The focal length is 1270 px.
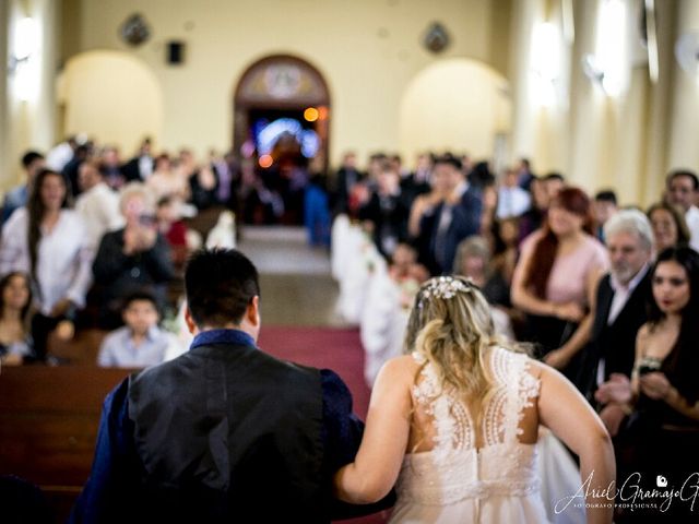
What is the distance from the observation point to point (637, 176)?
45.3 feet

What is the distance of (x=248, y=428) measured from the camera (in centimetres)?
307

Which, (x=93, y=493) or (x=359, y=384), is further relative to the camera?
(x=359, y=384)

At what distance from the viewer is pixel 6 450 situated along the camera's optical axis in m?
5.24

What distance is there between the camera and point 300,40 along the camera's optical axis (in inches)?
912

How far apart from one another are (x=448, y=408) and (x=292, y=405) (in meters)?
0.48

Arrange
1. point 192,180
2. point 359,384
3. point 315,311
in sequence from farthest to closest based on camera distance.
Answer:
point 192,180 > point 315,311 > point 359,384

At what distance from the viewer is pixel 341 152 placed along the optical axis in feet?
77.6

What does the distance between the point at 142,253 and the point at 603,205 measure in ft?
13.0

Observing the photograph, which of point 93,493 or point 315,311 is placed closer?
point 93,493

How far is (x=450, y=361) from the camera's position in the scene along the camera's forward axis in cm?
338

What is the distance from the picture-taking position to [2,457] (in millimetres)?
5207

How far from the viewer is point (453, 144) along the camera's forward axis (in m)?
25.2

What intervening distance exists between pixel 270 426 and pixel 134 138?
884 inches

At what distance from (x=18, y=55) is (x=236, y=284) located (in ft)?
53.7

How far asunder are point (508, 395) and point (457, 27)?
20.5 meters

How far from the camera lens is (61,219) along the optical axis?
8422mm

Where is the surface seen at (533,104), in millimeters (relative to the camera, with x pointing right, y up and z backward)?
(3083, 2644, -21219)

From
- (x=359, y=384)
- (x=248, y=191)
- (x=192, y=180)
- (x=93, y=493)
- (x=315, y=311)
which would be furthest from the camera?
(x=248, y=191)

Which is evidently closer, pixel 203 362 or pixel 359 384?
pixel 203 362

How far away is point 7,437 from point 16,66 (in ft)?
46.5

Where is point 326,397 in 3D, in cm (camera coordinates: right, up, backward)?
(-6, -34, -317)

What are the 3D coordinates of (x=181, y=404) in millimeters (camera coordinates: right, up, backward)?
(-408, -347, -3084)
